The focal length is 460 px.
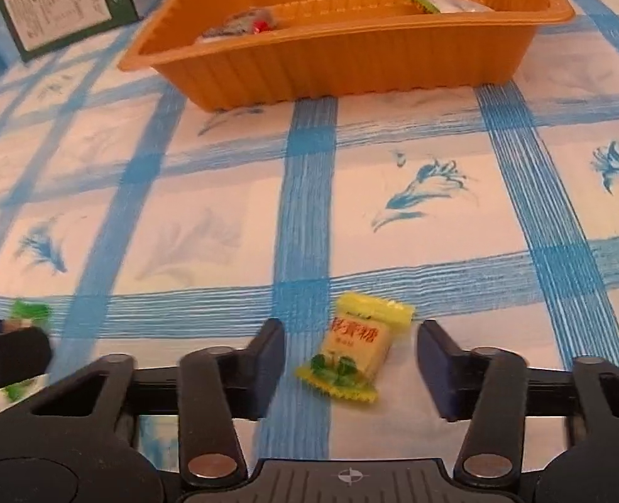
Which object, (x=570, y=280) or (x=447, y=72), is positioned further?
(x=447, y=72)

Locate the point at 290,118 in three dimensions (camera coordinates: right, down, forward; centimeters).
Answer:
(-1.3, -8.3, 28.8)

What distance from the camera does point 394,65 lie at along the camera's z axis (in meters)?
0.26

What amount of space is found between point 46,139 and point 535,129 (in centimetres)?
38.1

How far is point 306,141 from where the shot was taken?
0.885 feet

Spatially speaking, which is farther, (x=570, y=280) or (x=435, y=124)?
(x=435, y=124)

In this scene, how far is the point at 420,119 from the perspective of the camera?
0.852 feet

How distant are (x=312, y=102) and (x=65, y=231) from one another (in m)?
0.18

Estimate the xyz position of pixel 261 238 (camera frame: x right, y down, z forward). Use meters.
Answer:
(-0.023, -0.006, 0.230)

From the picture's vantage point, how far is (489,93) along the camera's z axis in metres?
0.26

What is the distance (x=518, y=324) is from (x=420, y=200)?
7.9 cm

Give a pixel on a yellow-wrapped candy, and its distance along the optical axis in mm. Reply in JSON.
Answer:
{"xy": [354, 346], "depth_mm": 170}

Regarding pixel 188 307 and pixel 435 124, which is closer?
pixel 188 307

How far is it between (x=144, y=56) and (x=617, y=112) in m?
0.29

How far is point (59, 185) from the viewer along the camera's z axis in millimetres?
309

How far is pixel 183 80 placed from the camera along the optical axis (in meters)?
0.28

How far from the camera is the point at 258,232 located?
234 mm

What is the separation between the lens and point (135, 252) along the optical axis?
0.806ft
